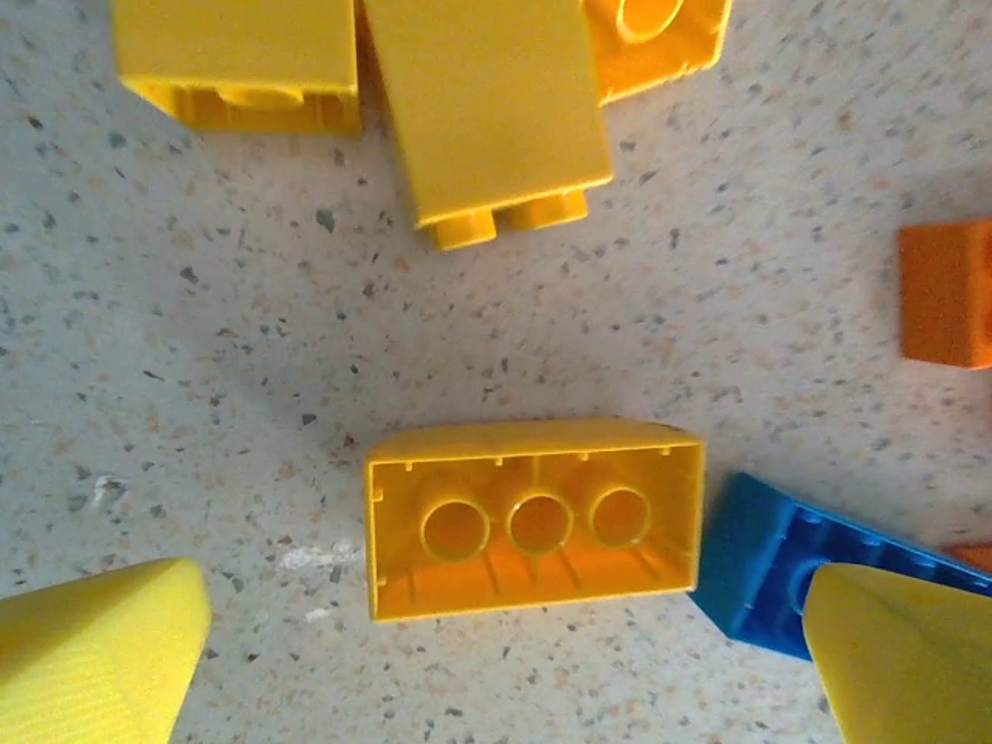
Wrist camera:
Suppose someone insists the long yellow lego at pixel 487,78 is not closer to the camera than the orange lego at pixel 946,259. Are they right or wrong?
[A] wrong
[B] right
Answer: [A] wrong
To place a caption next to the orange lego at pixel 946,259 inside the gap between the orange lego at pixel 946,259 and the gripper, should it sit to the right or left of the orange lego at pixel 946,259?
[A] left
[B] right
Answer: [A] left
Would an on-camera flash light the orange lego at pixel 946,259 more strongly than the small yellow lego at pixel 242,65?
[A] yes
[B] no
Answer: [B] no
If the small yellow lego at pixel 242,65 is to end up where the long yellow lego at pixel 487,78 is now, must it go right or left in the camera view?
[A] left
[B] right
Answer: [B] right
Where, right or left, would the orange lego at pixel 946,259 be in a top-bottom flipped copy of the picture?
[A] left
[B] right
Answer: [B] right
